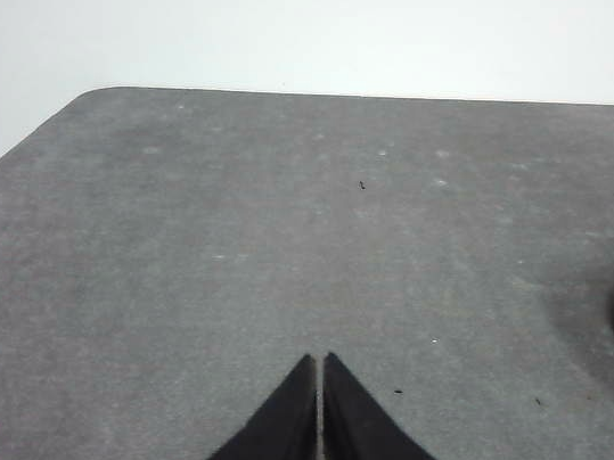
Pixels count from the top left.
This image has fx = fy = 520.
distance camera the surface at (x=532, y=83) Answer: I'd say 70.0 cm.
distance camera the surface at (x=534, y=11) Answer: I'd say 65.3 cm.
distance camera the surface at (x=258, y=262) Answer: I'd say 36.5 cm.
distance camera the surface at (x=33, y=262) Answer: I'd say 35.6 cm.
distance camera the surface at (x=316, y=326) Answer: I'd say 30.9 cm.
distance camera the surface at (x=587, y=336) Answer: I'd say 30.8 cm.
